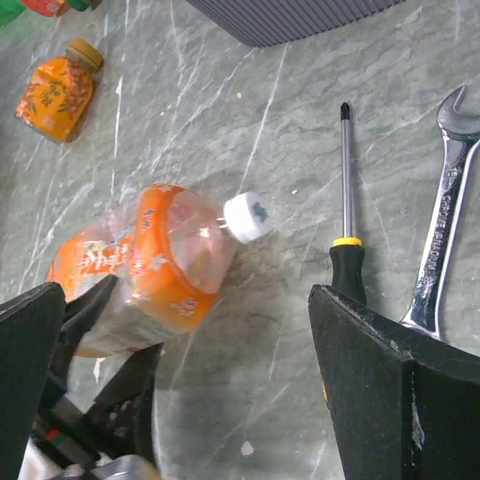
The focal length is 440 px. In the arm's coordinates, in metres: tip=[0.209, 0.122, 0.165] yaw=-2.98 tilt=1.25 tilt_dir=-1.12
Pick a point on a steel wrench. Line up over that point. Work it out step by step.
Steel wrench: pixel (467, 130)
Spot straight below the gripper: (363, 322)
Error right in the image ≈ 0.071 m
Error up in the image ≈ 0.102 m
Image right, in the arm's axes = (cos(yaw), sin(yaw)) = (cos(-2.98), sin(-2.98)) = (-0.987, -0.161)
Image up, in the arm's axes = (-sin(yaw), cos(yaw)) = (0.161, -0.987)
Move = error right · image right + error up · image up = 0.071 · (-0.987, -0.161) + 0.102 · (0.161, -0.987) = (-0.054, -0.112) m
Goal = tip + move = (0.209, 0.122) + (-0.054, -0.112) = (0.155, 0.010) m
Distance to move = √((-0.054)² + (-0.112)²) = 0.124 m
Lined up to begin with (within 0.02 m)? 0.124 ≥ 0.02, so no
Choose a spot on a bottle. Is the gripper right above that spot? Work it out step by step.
Bottle: pixel (164, 242)
Spot straight below the gripper: (363, 322)
Error right in the image ≈ -0.091 m
Error up in the image ≈ 0.048 m
Image right, in the arm's axes = (cos(yaw), sin(yaw)) = (cos(-2.98), sin(-2.98)) = (-0.987, -0.161)
Image up, in the arm's axes = (-sin(yaw), cos(yaw)) = (0.161, -0.987)
Move = error right · image right + error up · image up = -0.091 · (-0.987, -0.161) + 0.048 · (0.161, -0.987) = (0.098, -0.033) m
Goal = tip + move = (0.209, 0.122) + (0.098, -0.033) = (0.307, 0.089) m
Distance to move = √(0.098² + (-0.033)²) = 0.103 m
Lined up (within 0.02 m)? 0.103 ≥ 0.02, so no
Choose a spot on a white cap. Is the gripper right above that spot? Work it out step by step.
White cap: pixel (246, 214)
Spot straight below the gripper: (363, 322)
Error right in the image ≈ -0.046 m
Error up in the image ≈ 0.064 m
Image right, in the arm's axes = (cos(yaw), sin(yaw)) = (cos(-2.98), sin(-2.98)) = (-0.987, -0.161)
Image up, in the arm's axes = (-sin(yaw), cos(yaw)) = (0.161, -0.987)
Move = error right · image right + error up · image up = -0.046 · (-0.987, -0.161) + 0.064 · (0.161, -0.987) = (0.056, -0.056) m
Goal = tip + move = (0.209, 0.122) + (0.056, -0.056) = (0.265, 0.066) m
Distance to move = √(0.056² + (-0.056)²) = 0.079 m
Lined up (within 0.02 m)? 0.079 ≥ 0.02, so no
